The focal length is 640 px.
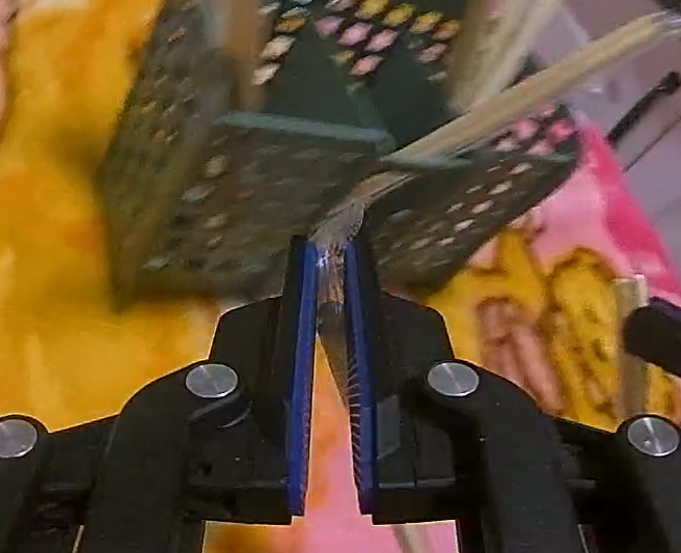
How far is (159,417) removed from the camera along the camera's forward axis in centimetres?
7.2

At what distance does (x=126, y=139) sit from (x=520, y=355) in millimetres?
234

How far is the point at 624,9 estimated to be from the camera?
58.8 centimetres

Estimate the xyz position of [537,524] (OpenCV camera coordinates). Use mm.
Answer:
(18, 25, 57)

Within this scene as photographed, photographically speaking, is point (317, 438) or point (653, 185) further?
point (653, 185)

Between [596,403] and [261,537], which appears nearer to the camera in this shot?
[261,537]

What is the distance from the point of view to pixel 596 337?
0.392 meters

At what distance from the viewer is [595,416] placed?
13.75 inches

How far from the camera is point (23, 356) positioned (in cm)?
20.6

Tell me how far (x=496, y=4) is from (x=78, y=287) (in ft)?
0.608

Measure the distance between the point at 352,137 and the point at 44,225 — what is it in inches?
5.15

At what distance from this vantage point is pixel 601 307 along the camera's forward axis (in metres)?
0.413

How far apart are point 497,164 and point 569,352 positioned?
0.580 feet

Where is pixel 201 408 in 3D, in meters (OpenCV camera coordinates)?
(-0.016, 0.016, 0.075)

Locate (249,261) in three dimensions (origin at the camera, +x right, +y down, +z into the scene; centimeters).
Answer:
(-3.5, -0.5, 24.7)

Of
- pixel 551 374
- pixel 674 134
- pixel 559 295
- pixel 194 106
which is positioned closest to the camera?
pixel 194 106

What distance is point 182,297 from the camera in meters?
0.255

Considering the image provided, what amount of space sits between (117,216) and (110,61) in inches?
4.28

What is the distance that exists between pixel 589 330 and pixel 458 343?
0.394ft

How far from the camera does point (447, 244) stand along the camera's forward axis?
0.296 m

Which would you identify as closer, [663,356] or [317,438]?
[663,356]

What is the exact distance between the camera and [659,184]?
1.954ft

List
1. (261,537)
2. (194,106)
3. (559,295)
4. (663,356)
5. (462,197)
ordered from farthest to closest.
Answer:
(559,295), (462,197), (261,537), (663,356), (194,106)
